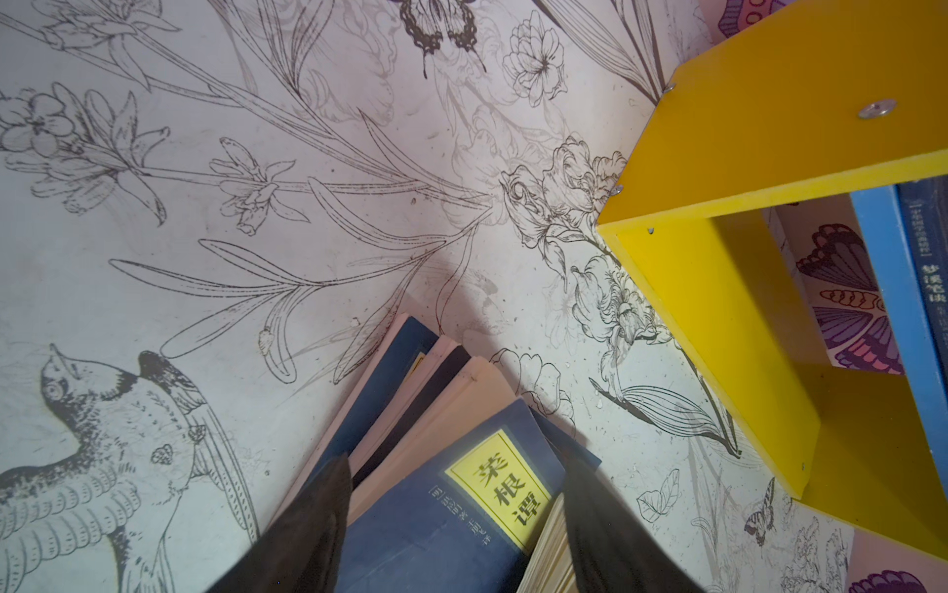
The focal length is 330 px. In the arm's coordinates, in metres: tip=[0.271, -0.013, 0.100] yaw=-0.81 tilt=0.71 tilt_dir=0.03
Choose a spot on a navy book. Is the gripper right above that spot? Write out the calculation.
Navy book: pixel (449, 532)
Where the gripper would land: (371, 408)
Gap right in the picture ≈ 0.031 m
Gap up in the picture ≈ -0.053 m
Picture right, in the arm's axes = (cos(yaw), sin(yaw)) = (cos(-0.81), sin(-0.81)) = (0.689, -0.724)
Picture up, in the arm's axes = (-sin(yaw), cos(yaw)) = (0.724, 0.689)
Move = gap right × picture right + gap up × picture up = 0.031 × (0.689, -0.724) + (-0.053) × (0.724, 0.689) = (-0.017, -0.059) m
New position = tip + move = (0.271, -0.013) + (-0.017, -0.059) = (0.254, -0.072) m
Length of the move = √((-0.017)² + (-0.059)²) = 0.061 m
Lined up (within 0.02 m)? 0.061 ≥ 0.02, so no
